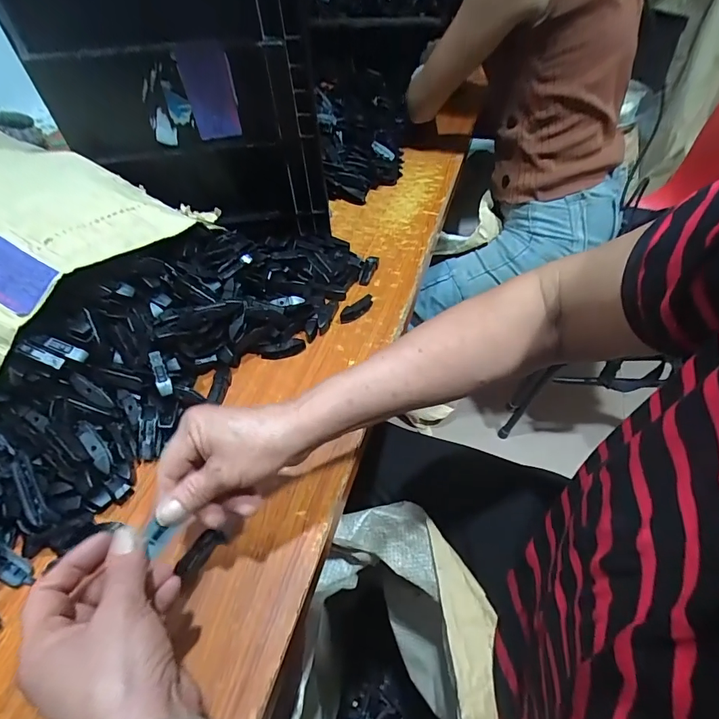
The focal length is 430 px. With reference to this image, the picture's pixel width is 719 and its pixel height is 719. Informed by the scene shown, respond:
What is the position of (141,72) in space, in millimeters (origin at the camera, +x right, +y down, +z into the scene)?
(-241, -316, 476)

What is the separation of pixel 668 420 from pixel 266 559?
1.026 ft

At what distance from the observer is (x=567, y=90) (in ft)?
2.057

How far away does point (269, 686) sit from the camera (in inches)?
12.22

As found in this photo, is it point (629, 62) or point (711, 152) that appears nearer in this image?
point (629, 62)

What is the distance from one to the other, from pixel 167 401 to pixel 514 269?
0.581 m

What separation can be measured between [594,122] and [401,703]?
3.174ft

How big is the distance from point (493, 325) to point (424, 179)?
501 millimetres

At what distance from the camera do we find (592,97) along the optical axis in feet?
2.102

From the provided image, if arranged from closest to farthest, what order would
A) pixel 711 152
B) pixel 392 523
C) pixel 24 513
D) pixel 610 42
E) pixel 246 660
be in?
1. pixel 246 660
2. pixel 24 513
3. pixel 392 523
4. pixel 610 42
5. pixel 711 152

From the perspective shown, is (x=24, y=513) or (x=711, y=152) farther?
(x=711, y=152)

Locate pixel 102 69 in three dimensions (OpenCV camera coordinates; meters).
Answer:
(-0.279, -0.315, 0.468)

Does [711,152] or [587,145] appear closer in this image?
[587,145]

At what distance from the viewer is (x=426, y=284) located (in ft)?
2.605

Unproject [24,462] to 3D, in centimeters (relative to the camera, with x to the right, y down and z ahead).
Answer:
(-29.5, 9.1, 38.0)

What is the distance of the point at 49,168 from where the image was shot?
1.607 feet

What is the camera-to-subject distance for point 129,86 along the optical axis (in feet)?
1.587

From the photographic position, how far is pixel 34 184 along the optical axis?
1.531ft

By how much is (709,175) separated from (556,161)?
1.579 ft

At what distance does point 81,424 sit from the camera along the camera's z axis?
1.356 feet

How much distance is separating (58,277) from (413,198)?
517 mm

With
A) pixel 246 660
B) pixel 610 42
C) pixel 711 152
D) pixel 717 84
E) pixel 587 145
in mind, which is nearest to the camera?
pixel 246 660

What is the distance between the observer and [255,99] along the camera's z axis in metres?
0.498
